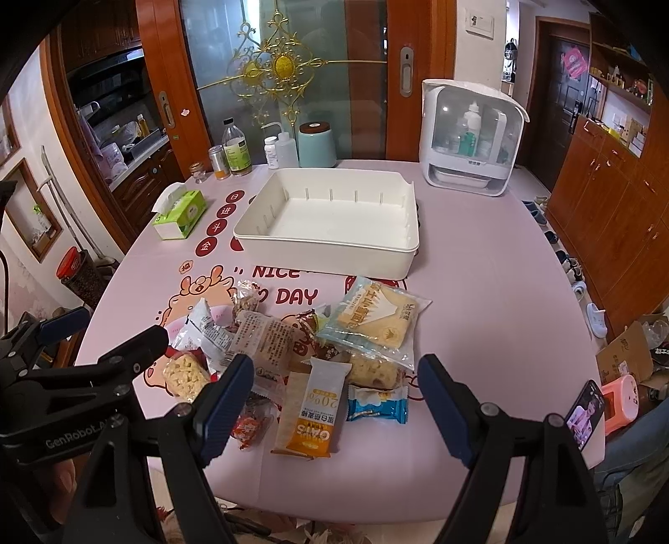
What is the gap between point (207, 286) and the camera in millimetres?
461

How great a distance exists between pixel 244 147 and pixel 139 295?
0.52 meters

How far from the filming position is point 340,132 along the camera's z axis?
0.72 metres

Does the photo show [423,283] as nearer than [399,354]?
No

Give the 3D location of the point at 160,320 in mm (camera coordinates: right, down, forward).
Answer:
(-344, 63, 417)

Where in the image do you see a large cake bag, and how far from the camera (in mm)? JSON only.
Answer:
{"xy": [376, 320], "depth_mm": 339}

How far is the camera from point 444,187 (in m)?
0.61

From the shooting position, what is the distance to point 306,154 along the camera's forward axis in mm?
656

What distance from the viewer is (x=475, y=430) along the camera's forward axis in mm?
66

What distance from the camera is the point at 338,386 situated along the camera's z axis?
297 millimetres

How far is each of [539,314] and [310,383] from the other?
1.427ft

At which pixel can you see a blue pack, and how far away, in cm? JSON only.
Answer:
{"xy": [376, 408], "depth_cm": 29.5}

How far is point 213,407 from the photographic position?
76 millimetres

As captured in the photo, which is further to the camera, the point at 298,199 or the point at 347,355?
the point at 298,199

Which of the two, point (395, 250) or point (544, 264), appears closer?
point (395, 250)

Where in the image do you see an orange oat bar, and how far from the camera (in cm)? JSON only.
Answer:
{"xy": [312, 408], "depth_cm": 28.1}

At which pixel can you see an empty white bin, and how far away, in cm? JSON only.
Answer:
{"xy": [326, 251], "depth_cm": 40.4}

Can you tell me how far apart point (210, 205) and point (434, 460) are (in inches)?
30.31

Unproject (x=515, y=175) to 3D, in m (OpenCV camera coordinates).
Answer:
(2.011, -1.263, 2.127)

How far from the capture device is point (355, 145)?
0.75 meters

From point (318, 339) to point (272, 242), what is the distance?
0.17m
